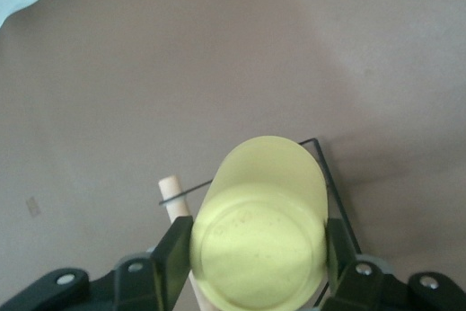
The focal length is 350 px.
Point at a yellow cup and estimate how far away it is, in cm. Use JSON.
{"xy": [258, 236], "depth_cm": 13.6}
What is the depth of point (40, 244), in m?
0.53
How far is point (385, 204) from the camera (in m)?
0.36
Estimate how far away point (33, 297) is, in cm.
9.8
